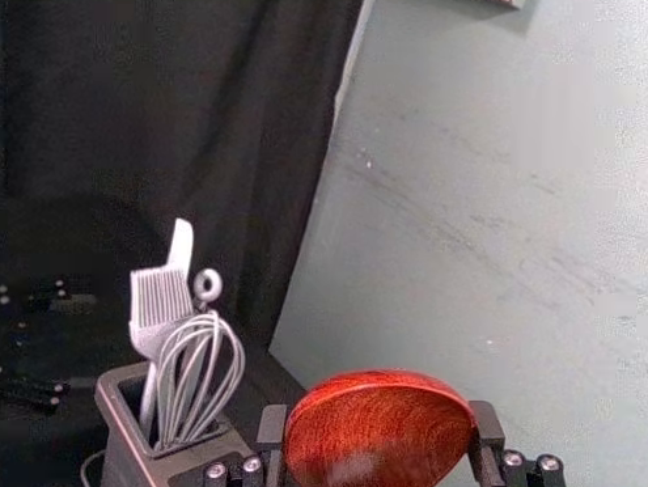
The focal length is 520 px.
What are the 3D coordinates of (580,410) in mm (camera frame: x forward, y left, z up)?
(678, -343, -223)

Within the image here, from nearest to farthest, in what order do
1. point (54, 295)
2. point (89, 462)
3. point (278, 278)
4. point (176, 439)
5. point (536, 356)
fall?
1. point (176, 439)
2. point (89, 462)
3. point (54, 295)
4. point (536, 356)
5. point (278, 278)

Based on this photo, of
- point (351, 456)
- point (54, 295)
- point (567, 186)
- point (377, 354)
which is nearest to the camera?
point (351, 456)

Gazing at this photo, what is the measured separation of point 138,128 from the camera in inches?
31.96

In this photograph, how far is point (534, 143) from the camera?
0.678 metres

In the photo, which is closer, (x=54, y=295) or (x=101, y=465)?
(x=101, y=465)

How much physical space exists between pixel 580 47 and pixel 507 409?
0.508m

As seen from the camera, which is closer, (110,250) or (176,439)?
(176,439)

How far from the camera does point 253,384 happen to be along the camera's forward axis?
0.612 metres

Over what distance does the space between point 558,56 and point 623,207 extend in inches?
8.21

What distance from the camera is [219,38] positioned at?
79.0 cm

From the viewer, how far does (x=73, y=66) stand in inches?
27.82

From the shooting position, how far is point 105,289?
66.9 centimetres

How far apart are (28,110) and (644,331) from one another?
85.1 cm

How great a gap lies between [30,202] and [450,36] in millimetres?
669

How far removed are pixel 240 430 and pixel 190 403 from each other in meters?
0.257

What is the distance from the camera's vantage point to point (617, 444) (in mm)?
651

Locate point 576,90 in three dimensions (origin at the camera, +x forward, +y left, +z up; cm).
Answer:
(63.3, -31.9, 19.3)

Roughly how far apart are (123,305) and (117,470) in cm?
34.9

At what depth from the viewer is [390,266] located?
2.857ft

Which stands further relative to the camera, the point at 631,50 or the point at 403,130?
the point at 403,130

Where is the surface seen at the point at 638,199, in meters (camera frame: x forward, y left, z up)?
(0.600, -0.377, 0.053)

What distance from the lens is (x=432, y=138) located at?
0.786m
